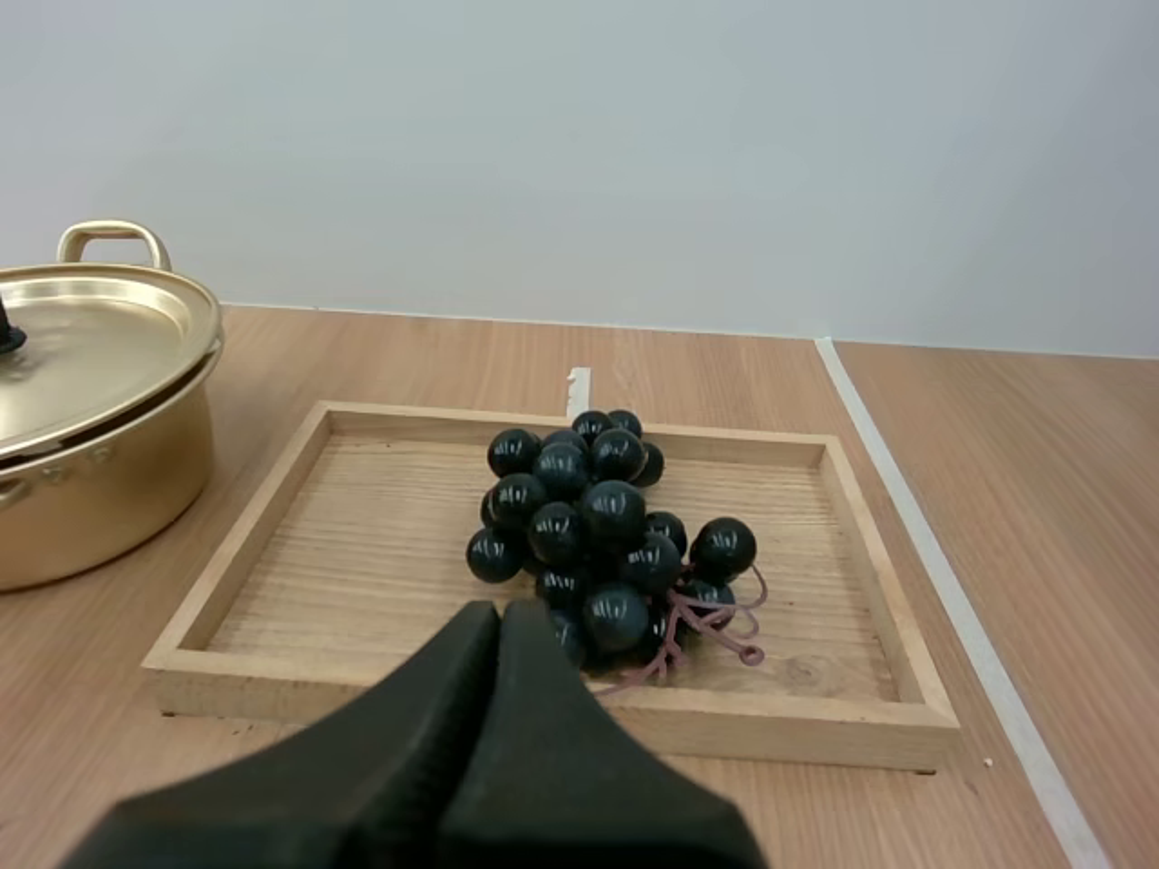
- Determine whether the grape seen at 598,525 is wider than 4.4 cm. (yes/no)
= No.
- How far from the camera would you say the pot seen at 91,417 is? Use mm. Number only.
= 243
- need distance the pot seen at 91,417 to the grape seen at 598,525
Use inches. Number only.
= 7.1
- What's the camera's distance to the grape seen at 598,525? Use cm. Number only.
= 22.6
